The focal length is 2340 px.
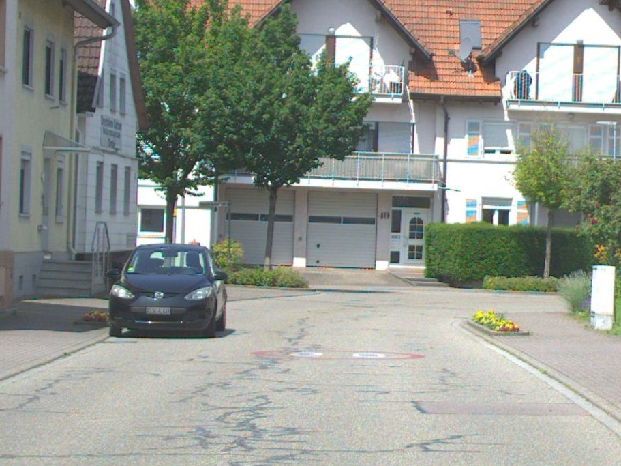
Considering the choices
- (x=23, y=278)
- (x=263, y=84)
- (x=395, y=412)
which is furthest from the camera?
(x=263, y=84)

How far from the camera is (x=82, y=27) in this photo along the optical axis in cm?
5319

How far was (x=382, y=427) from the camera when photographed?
19186 millimetres

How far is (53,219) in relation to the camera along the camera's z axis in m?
49.7

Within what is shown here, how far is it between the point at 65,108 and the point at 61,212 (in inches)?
88.2

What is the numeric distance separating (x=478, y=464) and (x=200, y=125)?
165ft

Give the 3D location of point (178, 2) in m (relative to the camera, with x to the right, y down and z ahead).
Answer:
(-3.82, -6.62, 68.08)

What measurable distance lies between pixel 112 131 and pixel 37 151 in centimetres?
975

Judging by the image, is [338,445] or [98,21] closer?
[338,445]

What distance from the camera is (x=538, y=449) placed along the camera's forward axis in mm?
17355

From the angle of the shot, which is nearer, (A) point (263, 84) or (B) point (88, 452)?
(B) point (88, 452)

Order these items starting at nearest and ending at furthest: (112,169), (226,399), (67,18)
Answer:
1. (226,399)
2. (67,18)
3. (112,169)

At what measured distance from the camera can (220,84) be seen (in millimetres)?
66735

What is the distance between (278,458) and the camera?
16.5 m

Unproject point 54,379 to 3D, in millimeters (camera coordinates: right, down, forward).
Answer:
(-2725, 1552, 25097)

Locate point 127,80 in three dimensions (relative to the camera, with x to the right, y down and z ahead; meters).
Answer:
(-4.58, -3.80, 58.90)

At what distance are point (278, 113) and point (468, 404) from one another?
42.5m

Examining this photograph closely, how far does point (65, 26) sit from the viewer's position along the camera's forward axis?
50795 mm

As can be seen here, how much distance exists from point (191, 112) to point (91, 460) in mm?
49874

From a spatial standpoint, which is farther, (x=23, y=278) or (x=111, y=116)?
(x=111, y=116)

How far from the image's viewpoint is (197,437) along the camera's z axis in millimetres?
18209

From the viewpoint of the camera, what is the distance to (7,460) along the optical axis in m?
16.3

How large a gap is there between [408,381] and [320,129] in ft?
127
